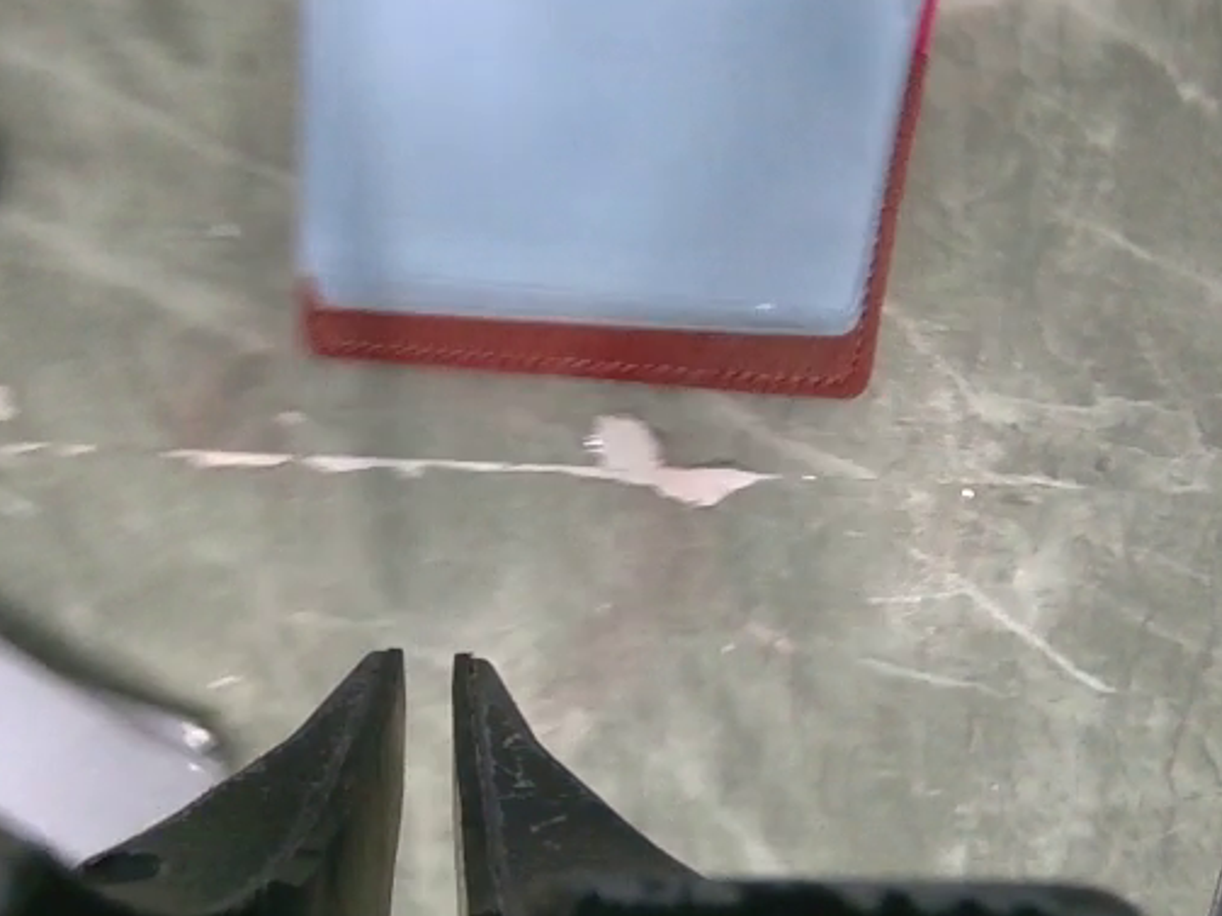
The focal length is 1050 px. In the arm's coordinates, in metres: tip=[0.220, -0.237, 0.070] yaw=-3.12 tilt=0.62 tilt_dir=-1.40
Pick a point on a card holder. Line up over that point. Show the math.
Card holder: pixel (606, 137)
Spot straight below the gripper: (477, 556)
Offset right in the picture ≈ 0.023 m
Offset up in the picture ≈ 0.077 m
Picture right, in the arm's axes = (cos(yaw), sin(yaw)) = (cos(-3.12), sin(-3.12)) = (-1.000, -0.022)
Picture up, in the arm's axes = (-sin(yaw), cos(yaw)) = (0.022, -1.000)
Move = offset right × picture right + offset up × picture up = 0.023 × (-1.000, -0.022) + 0.077 × (0.022, -1.000) = (-0.021, -0.078) m
New position = tip + move = (0.220, -0.237) + (-0.021, -0.078) = (0.199, -0.315) m
Distance to move = √((-0.021)² + (-0.078)²) = 0.081 m
Lined up to begin with (within 0.02 m)? 0.081 ≥ 0.02, so no
